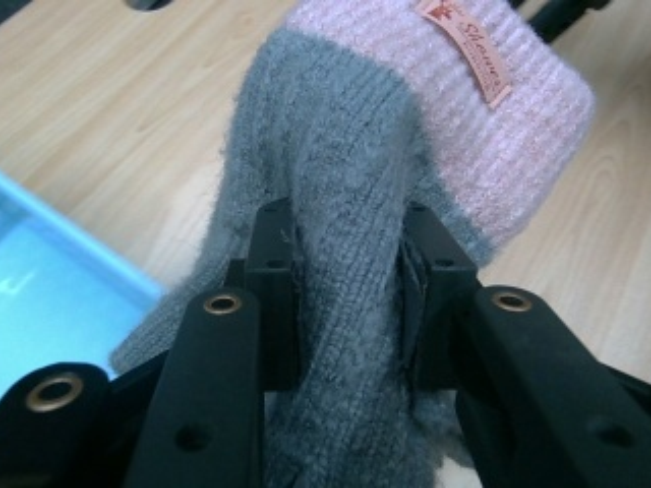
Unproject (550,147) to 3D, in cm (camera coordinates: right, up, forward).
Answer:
(5.4, 2.3, 10.7)

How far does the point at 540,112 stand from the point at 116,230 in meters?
0.263

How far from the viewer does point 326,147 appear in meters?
0.091

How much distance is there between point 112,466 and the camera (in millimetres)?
60

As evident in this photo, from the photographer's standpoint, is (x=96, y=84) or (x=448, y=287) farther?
(x=96, y=84)

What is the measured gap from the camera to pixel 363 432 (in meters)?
0.087

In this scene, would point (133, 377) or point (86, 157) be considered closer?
point (133, 377)

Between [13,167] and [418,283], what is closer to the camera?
[418,283]

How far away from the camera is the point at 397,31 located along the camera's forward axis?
0.314 ft

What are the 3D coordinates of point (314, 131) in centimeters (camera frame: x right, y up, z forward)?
(-0.2, 2.4, 9.3)

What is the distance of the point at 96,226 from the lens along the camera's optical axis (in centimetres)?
28.9

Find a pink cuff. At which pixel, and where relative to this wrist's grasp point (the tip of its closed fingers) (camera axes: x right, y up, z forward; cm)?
[501,149], offset (4.0, 1.8, -0.3)

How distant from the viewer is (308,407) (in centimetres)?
8.7

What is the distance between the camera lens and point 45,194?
300mm

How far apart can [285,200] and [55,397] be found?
6.2 cm

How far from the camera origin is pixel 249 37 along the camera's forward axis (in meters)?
0.368

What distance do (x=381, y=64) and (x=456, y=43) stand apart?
1.8 cm

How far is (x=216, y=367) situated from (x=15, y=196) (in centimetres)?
19.2
